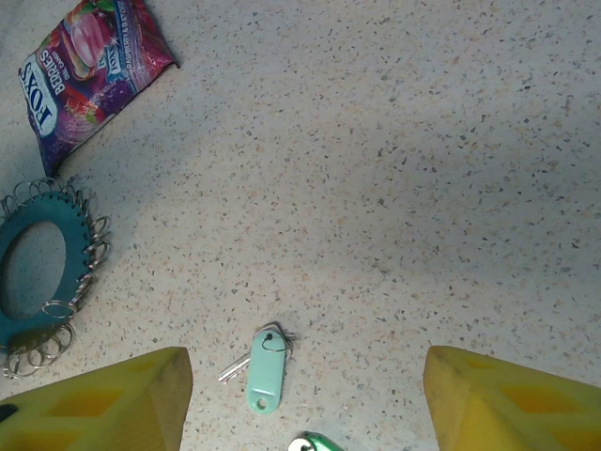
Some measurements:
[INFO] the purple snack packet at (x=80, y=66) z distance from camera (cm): 31.8
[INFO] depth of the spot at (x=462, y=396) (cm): 7.3
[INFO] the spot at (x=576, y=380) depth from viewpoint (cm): 16.8
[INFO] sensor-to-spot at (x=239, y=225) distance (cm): 25.3
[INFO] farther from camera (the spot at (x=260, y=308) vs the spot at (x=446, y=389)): spot at (x=260, y=308)
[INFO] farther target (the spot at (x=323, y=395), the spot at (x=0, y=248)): spot at (x=0, y=248)
